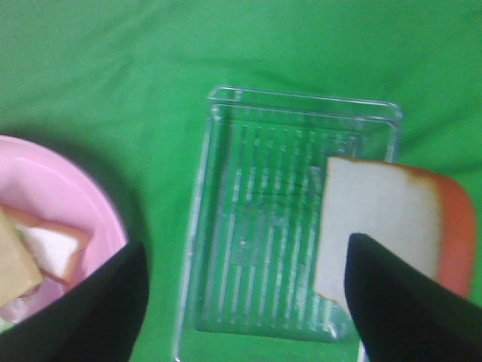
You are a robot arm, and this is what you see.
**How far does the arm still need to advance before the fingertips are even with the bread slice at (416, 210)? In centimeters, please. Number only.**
6.7

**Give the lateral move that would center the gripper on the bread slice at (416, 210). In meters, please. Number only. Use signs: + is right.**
0.089

